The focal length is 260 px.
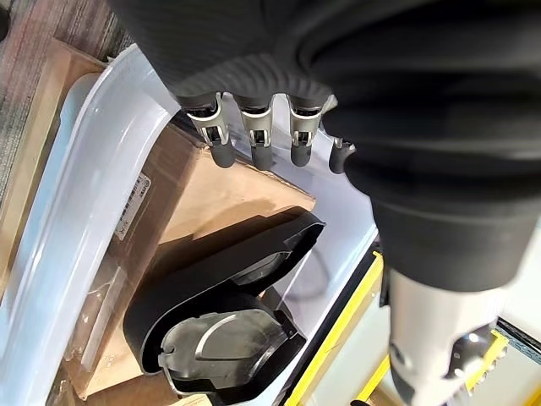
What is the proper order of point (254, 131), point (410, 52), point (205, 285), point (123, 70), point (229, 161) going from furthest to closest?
point (205, 285) → point (229, 161) → point (254, 131) → point (123, 70) → point (410, 52)

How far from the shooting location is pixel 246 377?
37.3cm

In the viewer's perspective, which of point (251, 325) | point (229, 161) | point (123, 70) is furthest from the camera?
point (251, 325)

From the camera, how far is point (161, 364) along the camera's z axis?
0.248 meters

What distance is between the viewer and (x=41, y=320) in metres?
0.149

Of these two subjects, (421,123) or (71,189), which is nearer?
(421,123)

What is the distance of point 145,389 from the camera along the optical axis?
1.133ft

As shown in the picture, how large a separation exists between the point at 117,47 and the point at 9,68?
0.186 meters

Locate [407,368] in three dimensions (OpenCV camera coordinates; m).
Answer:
(0.036, 0.041, 0.072)

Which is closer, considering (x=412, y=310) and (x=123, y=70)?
(x=412, y=310)

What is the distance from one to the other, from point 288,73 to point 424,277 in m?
0.062

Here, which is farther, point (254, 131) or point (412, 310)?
point (254, 131)

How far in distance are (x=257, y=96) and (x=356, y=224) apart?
0.387 metres

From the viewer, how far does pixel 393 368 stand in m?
0.078

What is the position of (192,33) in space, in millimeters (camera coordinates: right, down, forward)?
(-20, -44, 63)

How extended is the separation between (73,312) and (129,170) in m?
0.093

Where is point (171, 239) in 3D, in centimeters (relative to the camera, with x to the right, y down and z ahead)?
(-9.9, 2.0, 24.9)

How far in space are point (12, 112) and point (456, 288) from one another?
0.720 m

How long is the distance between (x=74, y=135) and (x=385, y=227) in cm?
14.4

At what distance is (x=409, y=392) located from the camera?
0.075m

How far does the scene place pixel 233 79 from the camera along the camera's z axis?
7.8cm

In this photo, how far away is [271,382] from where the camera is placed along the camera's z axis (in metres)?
0.381

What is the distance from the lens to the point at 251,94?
88 millimetres
